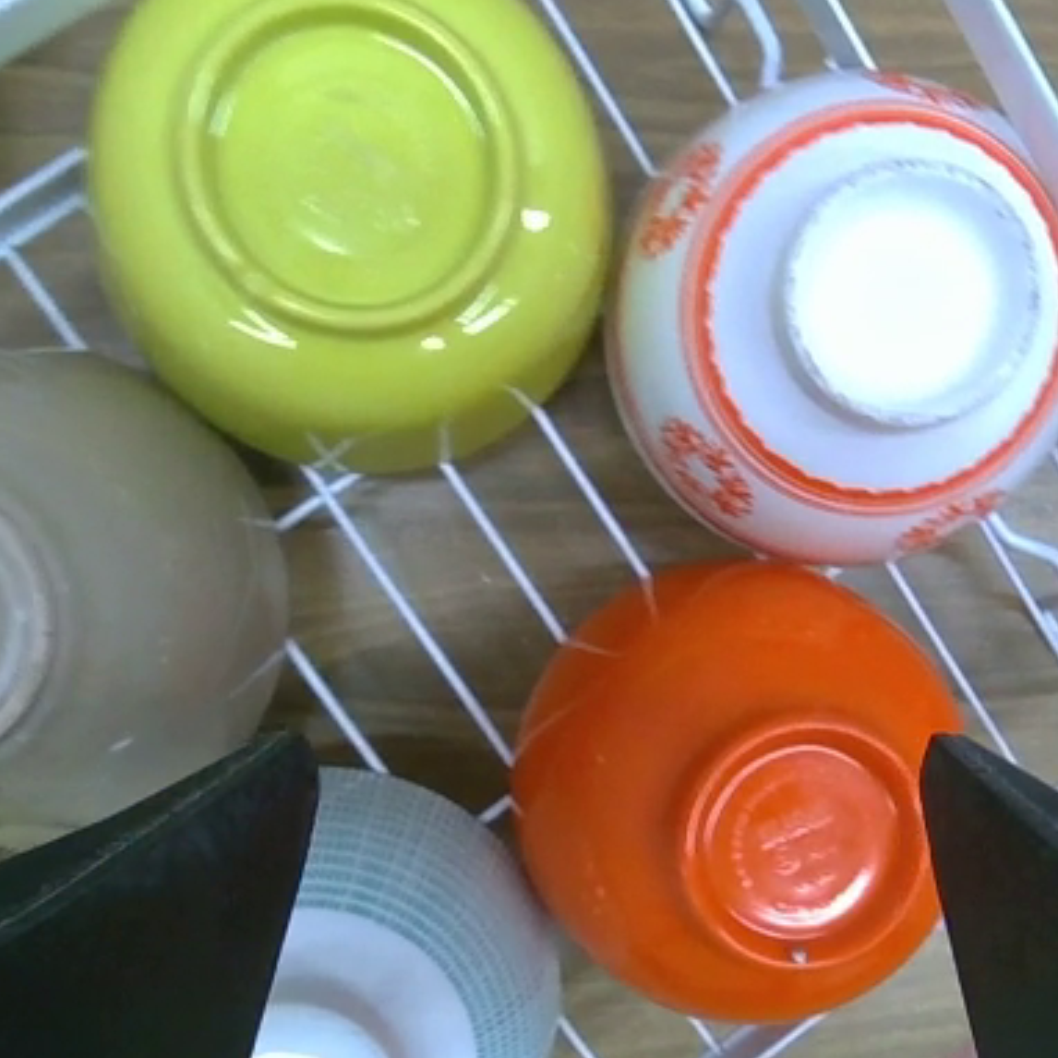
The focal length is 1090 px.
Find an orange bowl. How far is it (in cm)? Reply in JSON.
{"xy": [724, 735], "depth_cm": 21.4}
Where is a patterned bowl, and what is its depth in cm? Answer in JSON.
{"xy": [405, 1045], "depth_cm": 21.1}
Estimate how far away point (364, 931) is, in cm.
21.6
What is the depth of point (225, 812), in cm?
12.1
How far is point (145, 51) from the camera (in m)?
0.186
